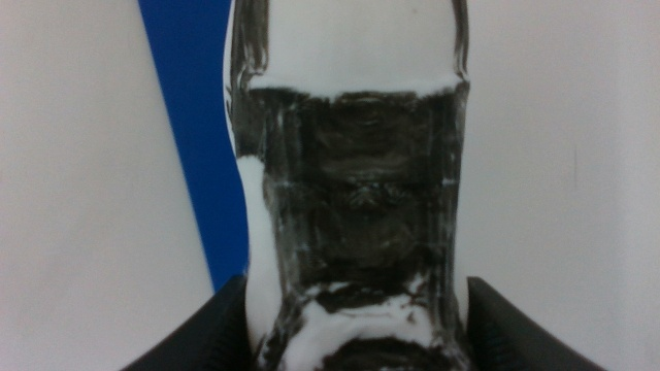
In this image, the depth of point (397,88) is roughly 83 millimeters.
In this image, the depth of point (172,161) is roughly 196 millimeters.
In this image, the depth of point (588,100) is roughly 205 millimeters.
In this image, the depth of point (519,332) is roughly 88 millimeters.
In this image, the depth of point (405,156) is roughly 83 millimeters.
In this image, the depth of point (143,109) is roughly 192 millimeters.
